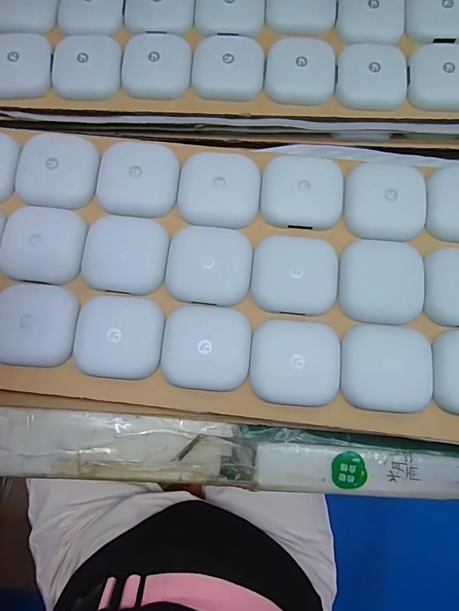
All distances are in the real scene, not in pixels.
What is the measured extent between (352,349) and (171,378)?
0.140 meters

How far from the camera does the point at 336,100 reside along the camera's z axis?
1.097 ft

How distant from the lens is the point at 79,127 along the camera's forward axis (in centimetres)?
35.6

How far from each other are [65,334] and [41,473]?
14.9cm

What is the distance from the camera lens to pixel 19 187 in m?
0.302

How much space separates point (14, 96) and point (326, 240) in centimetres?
32.1

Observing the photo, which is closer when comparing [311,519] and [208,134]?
[208,134]

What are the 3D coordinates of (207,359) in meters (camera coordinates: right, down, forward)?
(-0.017, 0.042, 0.276)

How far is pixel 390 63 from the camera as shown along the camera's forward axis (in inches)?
12.80

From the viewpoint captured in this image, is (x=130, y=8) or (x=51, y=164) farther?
(x=130, y=8)

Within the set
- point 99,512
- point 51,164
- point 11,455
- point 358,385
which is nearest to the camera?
point 358,385

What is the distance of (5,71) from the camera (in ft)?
1.098

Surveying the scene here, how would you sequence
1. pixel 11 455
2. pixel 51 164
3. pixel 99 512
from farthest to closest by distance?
pixel 99 512
pixel 11 455
pixel 51 164

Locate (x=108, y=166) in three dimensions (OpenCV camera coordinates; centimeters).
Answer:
(-10.2, -11.7, 30.0)

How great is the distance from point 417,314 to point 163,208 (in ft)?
0.725

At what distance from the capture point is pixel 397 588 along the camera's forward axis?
562 mm

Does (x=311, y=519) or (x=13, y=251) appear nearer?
(x=13, y=251)

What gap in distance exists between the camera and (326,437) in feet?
1.083

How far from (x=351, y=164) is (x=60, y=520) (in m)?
0.560

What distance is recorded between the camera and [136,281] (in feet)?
0.942

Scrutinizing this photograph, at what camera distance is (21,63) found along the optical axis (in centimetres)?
33.4

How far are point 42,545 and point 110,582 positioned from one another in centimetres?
20.4

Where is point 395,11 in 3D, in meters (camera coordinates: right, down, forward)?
(0.159, -0.282, 0.342)
